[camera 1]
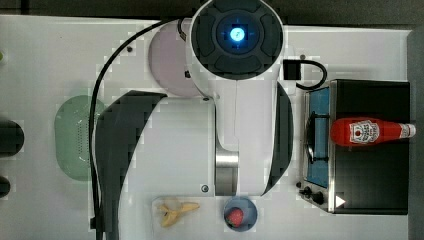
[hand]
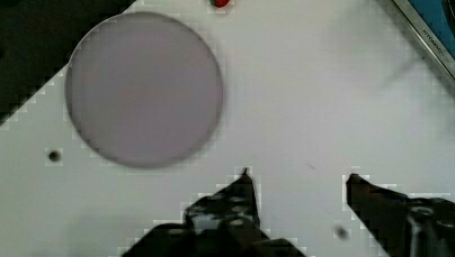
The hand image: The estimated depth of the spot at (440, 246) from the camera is 3.9 in.
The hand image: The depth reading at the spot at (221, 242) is 4.0 in.
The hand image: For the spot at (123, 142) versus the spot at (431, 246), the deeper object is the spot at (123, 142).
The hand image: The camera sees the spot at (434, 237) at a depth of 4.3 in.
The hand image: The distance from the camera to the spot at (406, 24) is 19.8 in.
